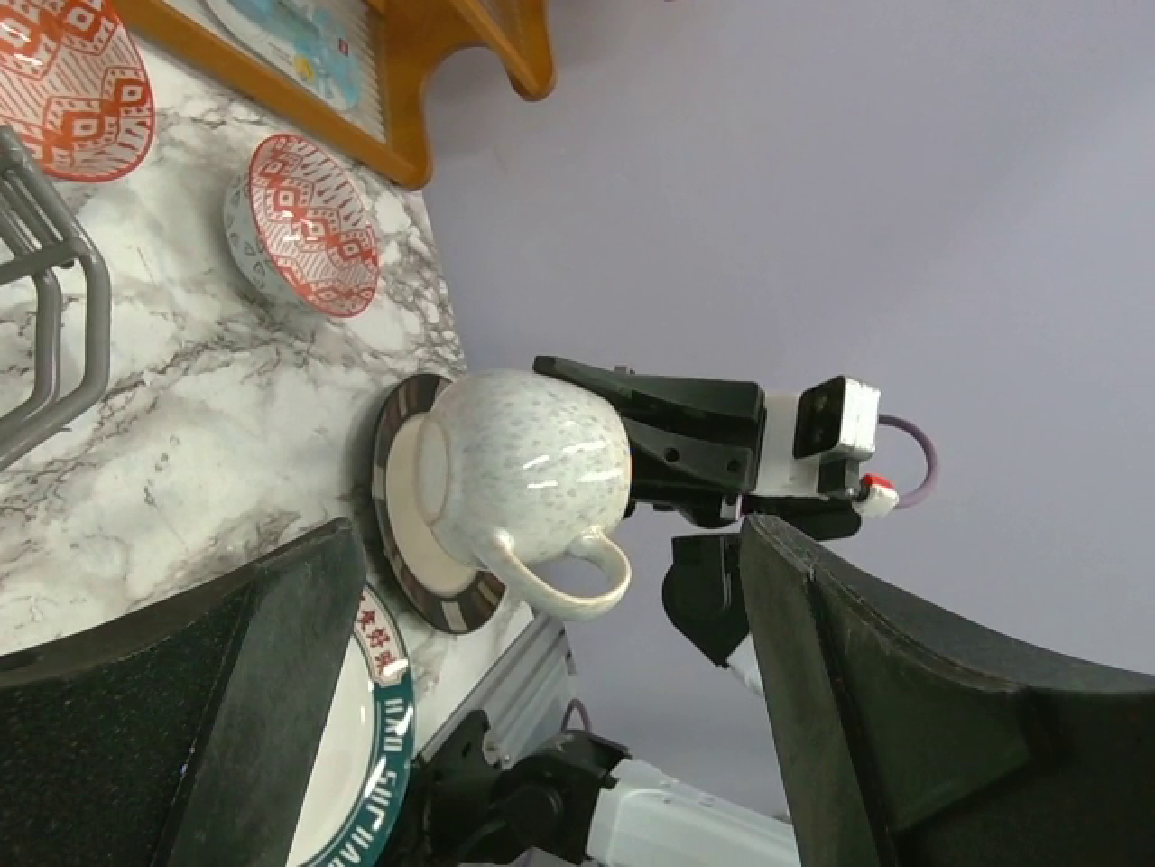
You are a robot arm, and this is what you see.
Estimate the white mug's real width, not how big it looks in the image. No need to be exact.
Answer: around 99 millimetres
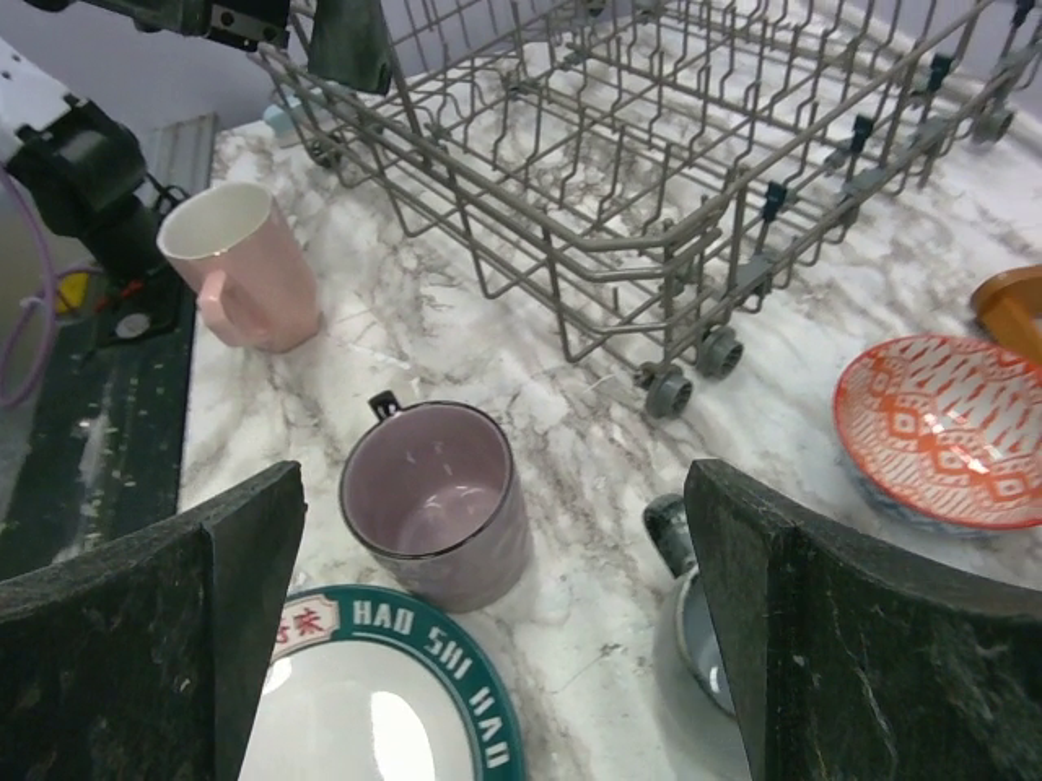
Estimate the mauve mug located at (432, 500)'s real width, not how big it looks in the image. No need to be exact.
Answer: around 102 millimetres
